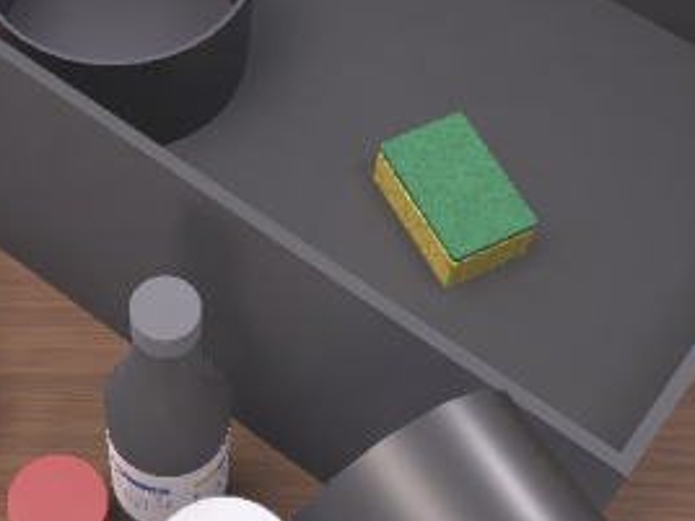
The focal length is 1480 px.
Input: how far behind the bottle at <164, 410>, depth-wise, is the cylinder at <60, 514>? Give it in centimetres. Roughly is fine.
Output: 10 cm.
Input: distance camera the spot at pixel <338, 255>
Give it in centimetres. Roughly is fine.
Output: 89 cm.
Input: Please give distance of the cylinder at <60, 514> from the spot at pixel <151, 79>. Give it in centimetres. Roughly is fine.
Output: 26 cm.
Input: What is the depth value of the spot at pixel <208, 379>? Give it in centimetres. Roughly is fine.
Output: 67 cm.
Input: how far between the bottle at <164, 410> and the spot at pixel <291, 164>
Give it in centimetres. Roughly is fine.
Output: 30 cm.
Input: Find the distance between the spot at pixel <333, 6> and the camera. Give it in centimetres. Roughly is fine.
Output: 98 cm.
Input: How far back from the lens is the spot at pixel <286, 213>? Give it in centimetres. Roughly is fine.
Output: 90 cm.
